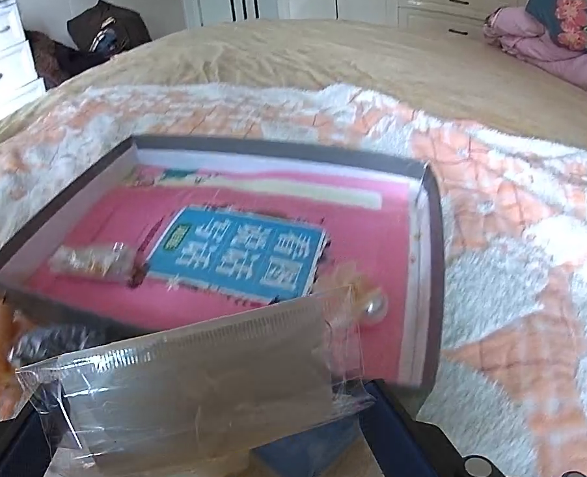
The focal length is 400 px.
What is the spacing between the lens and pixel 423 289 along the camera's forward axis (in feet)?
0.852

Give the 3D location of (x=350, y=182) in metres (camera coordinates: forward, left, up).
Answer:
(0.366, -0.053, 0.052)

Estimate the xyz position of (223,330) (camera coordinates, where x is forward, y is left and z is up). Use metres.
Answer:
(0.094, 0.017, -0.022)

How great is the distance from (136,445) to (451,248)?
0.273m

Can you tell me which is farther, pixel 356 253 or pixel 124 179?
pixel 124 179

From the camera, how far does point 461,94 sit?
683 mm

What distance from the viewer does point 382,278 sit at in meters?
0.279

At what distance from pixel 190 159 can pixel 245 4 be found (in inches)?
127.09

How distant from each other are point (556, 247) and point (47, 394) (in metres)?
0.382

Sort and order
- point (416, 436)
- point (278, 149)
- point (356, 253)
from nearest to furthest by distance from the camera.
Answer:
point (416, 436)
point (356, 253)
point (278, 149)

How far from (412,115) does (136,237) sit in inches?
13.65

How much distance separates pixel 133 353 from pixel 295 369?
0.041m

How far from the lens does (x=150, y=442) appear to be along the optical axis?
0.090 m

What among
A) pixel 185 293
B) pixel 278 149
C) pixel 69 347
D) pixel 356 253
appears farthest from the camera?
pixel 278 149

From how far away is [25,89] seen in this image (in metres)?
1.338

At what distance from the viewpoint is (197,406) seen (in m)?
0.092

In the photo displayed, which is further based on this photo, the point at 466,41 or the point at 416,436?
the point at 466,41

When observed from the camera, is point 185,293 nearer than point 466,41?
Yes

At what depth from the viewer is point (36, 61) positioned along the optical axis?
138.2cm

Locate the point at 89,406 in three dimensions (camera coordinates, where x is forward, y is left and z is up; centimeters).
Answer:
(8.5, 5.1, -4.3)

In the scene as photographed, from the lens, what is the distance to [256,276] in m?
0.276

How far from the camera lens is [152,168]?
40.6 cm

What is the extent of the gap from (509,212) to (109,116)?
563 millimetres
